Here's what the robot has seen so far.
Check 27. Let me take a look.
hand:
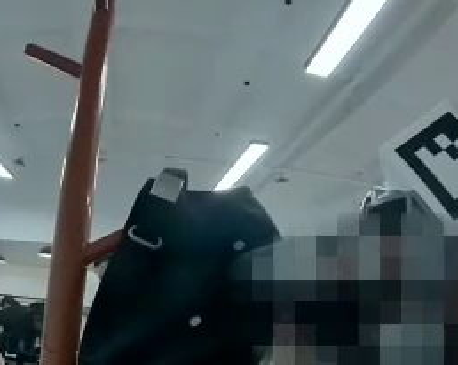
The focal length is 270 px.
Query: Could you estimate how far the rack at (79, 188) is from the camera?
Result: 0.2 meters
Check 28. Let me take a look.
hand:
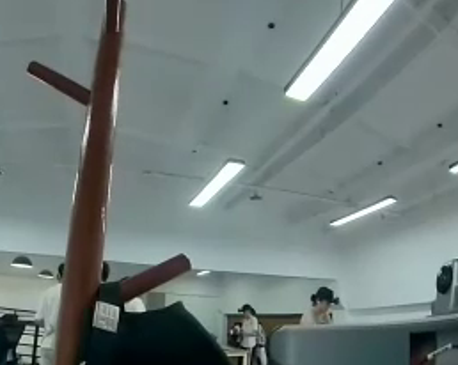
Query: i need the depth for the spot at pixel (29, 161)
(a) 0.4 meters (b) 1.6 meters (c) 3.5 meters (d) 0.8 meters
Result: c
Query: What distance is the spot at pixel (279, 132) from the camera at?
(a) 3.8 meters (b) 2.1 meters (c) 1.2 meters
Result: a
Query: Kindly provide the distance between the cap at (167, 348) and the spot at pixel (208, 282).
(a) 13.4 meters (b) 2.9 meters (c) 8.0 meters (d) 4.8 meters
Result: d
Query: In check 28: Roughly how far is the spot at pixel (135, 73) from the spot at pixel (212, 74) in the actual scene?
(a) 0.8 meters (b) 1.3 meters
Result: a
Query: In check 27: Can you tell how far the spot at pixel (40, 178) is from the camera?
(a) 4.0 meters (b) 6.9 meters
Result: a
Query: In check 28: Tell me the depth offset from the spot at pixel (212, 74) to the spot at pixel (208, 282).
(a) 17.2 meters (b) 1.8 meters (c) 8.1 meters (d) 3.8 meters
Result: b
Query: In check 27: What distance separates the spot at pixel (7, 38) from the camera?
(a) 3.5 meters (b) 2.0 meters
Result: b
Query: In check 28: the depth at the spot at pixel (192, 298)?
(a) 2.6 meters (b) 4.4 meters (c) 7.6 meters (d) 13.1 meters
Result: b
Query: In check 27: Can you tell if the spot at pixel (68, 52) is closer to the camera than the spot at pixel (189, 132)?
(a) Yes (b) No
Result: a
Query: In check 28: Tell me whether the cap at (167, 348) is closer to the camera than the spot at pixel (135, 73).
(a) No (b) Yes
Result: b
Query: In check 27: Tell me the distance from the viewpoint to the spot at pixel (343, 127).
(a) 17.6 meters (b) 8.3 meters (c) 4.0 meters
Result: c
